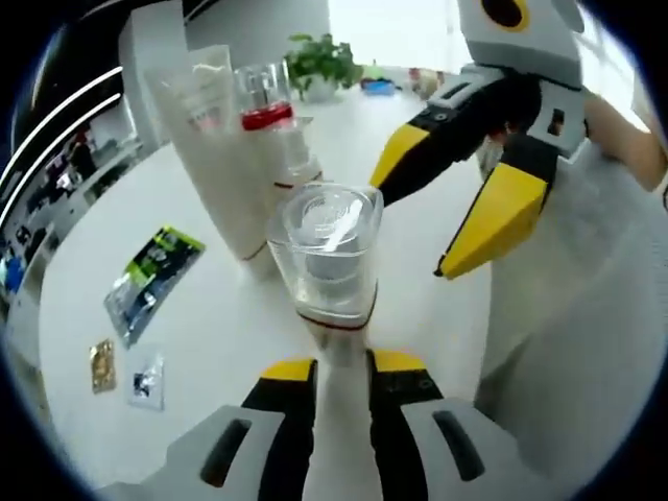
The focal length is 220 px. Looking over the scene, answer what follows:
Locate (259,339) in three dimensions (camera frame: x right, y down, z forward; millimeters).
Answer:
(-62, 69, 154)

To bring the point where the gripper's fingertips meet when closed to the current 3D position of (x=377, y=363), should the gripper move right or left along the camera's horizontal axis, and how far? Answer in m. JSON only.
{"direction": "right", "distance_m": 0.019}

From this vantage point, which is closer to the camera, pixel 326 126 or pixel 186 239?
pixel 186 239

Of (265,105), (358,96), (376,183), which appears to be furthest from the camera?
(358,96)

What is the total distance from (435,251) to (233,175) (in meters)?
0.186

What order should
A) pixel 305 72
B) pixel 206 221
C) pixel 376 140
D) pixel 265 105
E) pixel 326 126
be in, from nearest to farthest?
pixel 265 105 → pixel 206 221 → pixel 376 140 → pixel 326 126 → pixel 305 72

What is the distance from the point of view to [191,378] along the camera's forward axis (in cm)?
12.7

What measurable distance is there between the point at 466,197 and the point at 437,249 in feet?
0.390

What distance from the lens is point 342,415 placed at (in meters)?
0.114

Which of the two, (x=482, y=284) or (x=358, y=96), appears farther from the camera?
(x=358, y=96)

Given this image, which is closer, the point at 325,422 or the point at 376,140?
the point at 325,422

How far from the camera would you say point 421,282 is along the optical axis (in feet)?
0.592

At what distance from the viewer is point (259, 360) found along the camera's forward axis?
14.2 cm

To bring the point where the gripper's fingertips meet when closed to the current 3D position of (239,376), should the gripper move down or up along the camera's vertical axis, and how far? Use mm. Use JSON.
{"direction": "down", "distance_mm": 43}

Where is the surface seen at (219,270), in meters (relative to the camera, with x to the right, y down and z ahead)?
(-0.121, 0.021, 0.201)

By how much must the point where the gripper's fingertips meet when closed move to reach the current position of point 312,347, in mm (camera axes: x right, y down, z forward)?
(-17, 20, 25)

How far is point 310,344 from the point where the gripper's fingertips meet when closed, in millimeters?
37

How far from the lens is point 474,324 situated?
0.148 m

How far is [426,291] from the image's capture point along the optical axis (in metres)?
0.174

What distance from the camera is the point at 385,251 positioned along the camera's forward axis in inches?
8.14

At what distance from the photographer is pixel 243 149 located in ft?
0.416

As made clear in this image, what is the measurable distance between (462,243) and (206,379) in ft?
0.616

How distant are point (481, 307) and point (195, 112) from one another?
24.6cm

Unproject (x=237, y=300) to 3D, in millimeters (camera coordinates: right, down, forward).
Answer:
(-90, 44, 178)

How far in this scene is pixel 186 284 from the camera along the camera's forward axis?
190 millimetres

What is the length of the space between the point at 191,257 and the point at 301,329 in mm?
160

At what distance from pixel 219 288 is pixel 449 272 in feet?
0.637
